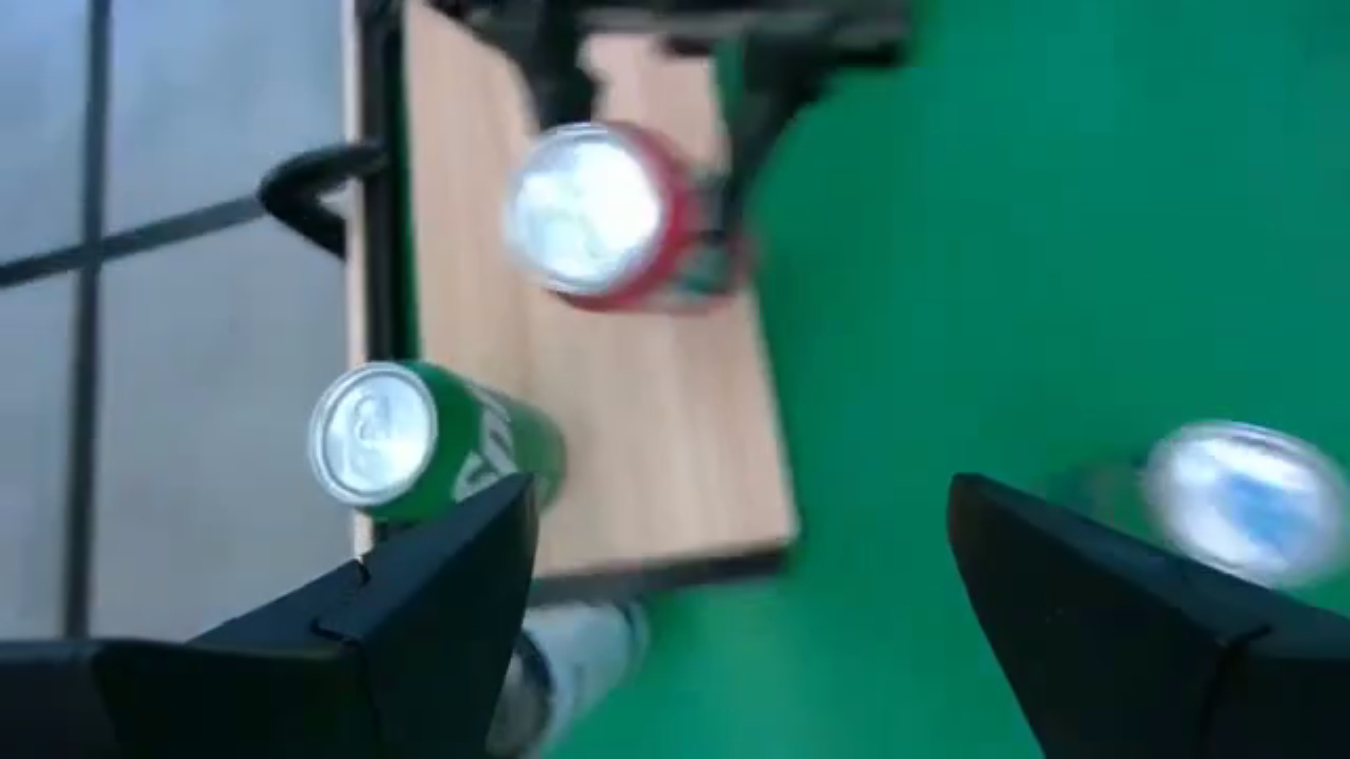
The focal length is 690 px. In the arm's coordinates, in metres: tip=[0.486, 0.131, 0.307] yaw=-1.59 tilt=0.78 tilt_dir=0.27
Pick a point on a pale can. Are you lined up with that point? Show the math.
Pale can: at (570, 654)
Where the gripper would land if lowered vertically: (848, 615)
Error right in the picture ≈ -0.097 m
Error up in the picture ≈ -0.020 m
Picture right, in the arm's axes = (cos(yaw), sin(yaw)) = (cos(-1.59), sin(-1.59)) = (-0.019, -1.000)
Picture up, in the arm's axes = (-sin(yaw), cos(yaw)) = (1.000, -0.019)
Move = error right × picture right + error up × picture up = -0.097 × (-0.019, -1.000) + (-0.020) × (1.000, -0.019) = (-0.018, 0.097) m
Goal = tip + move = (0.486, 0.131) + (-0.018, 0.097) = (0.468, 0.228) m
Distance to move = √((-0.018)² + 0.097²) = 0.099 m
Lined up (within 0.02 m)? 0.099 ≥ 0.02, so no
